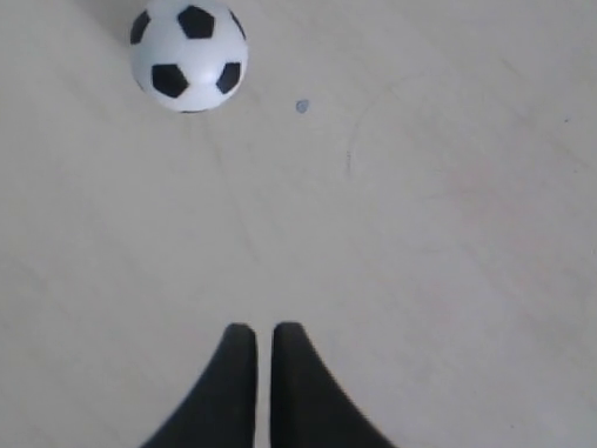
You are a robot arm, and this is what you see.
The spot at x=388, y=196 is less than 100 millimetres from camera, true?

No

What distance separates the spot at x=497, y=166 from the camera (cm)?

Approx. 20.3 centimetres

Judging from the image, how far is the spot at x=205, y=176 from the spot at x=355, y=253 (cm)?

Approx. 5.7 centimetres

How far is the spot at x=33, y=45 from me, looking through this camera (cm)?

Approx. 18.4 centimetres

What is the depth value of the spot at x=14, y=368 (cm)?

Approx. 18.6 centimetres

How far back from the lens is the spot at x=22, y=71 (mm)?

Approx. 184 millimetres

